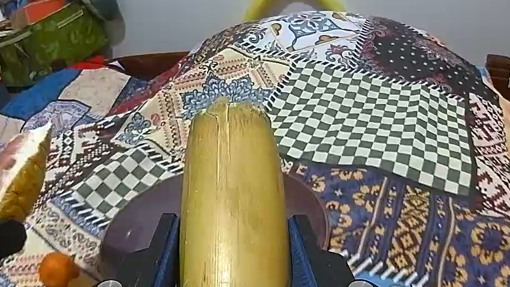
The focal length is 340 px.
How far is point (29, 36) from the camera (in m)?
1.33
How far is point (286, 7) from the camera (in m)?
1.34
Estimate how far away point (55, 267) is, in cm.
24.9
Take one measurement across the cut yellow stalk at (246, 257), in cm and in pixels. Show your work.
Real size: about 3.3 cm
Edges: (180, 255), (288, 259)
Apparent size = sqrt((288 - 180)^2 + (259 - 255)^2) = 108 px
